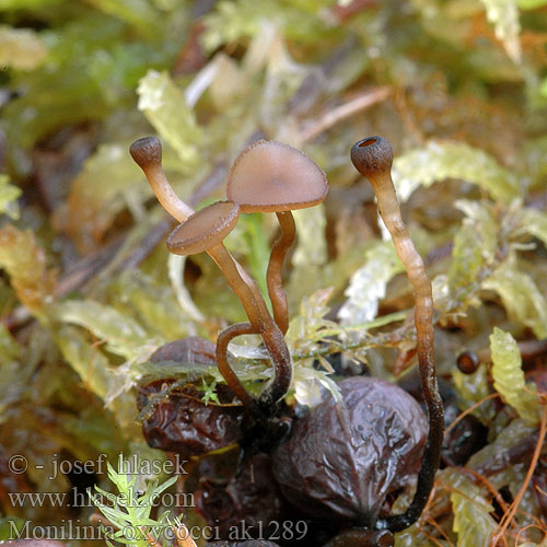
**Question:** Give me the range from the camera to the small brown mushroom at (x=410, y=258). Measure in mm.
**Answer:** 58

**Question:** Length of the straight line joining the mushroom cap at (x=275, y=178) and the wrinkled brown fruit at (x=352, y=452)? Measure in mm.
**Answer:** 16

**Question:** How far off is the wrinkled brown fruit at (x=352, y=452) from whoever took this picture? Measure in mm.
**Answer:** 58

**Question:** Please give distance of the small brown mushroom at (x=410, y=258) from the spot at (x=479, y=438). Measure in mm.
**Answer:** 16

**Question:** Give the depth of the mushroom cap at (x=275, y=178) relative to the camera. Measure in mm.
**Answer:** 54

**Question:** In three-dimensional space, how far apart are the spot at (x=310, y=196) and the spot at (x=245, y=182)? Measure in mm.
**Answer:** 4

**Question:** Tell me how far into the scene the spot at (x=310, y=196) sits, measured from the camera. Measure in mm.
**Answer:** 53

